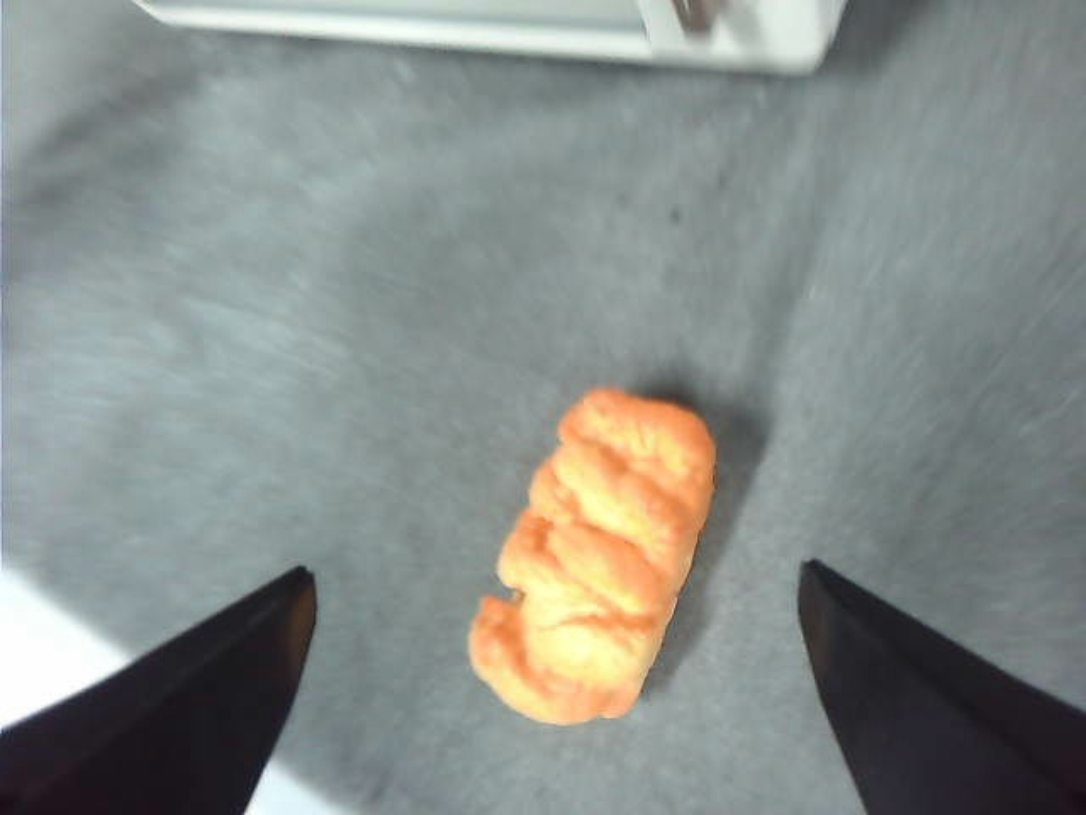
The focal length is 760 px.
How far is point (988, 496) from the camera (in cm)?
23.6
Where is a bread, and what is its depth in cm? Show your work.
Position in the image: (594, 561)
Edges: (533, 716), (659, 401)
Span in pixels = sqrt((659 - 533)^2 + (716 - 401)^2) = 339 px
Actual span ≈ 10.3 cm
Distance = focal length * actual span / span in pixels = 760 * 10.3 / 339 = 23.1 cm
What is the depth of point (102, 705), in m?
0.081
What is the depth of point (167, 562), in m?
0.342
